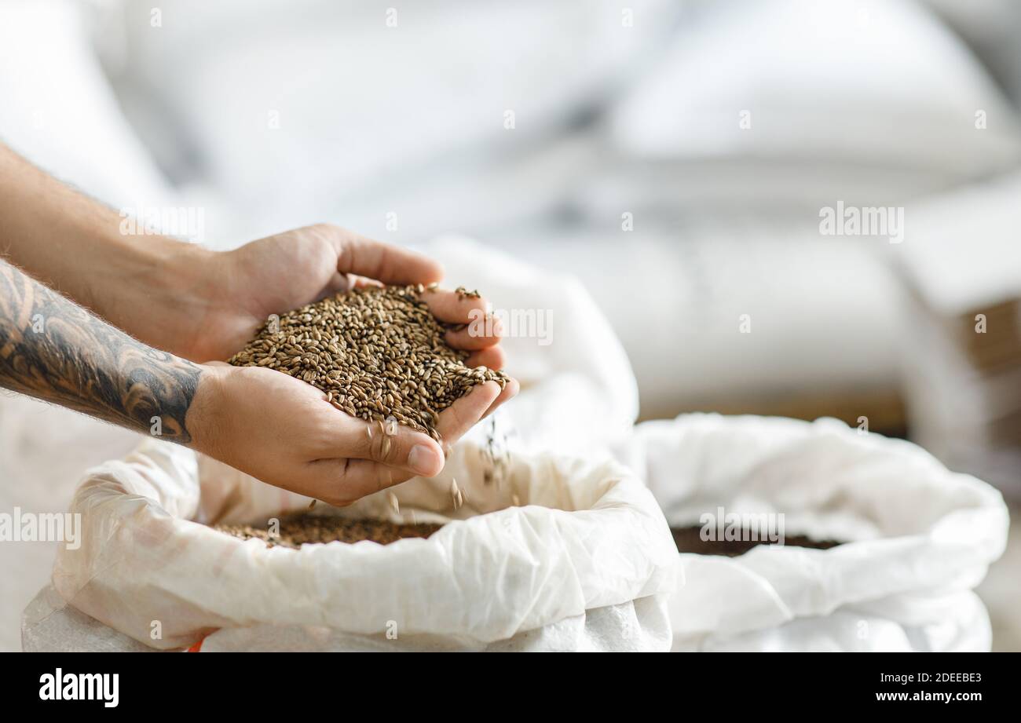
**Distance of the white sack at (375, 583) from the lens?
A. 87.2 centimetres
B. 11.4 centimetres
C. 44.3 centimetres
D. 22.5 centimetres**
A

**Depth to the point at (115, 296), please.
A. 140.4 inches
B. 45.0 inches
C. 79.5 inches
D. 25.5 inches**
B

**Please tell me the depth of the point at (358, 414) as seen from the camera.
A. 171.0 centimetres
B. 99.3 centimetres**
B

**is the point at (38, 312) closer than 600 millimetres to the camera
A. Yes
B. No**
B

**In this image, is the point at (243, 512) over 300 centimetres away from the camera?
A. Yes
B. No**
B

